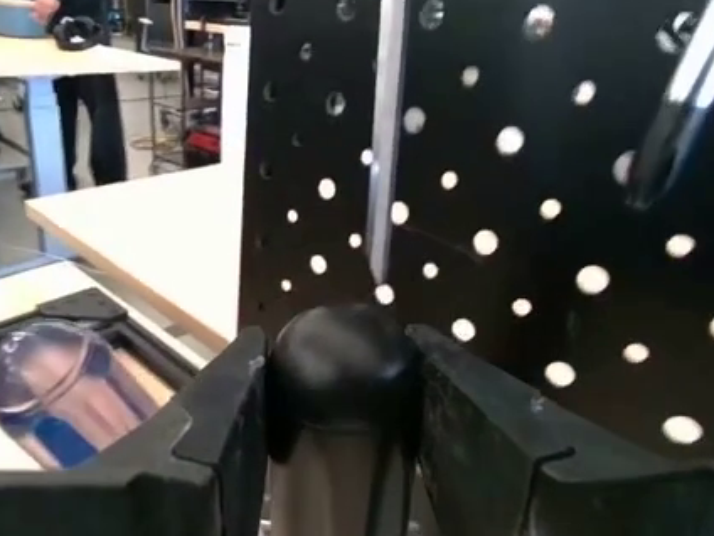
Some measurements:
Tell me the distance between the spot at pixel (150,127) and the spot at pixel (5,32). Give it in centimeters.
About 152.2 cm.
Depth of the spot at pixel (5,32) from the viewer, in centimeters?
Depth: 190.9 cm.
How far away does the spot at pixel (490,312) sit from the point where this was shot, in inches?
Maybe 5.7 in.
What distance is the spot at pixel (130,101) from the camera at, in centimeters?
Around 358.6 cm.
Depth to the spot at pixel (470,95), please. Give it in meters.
The spot at pixel (470,95) sits about 0.133 m away.
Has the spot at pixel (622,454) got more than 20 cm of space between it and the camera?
no
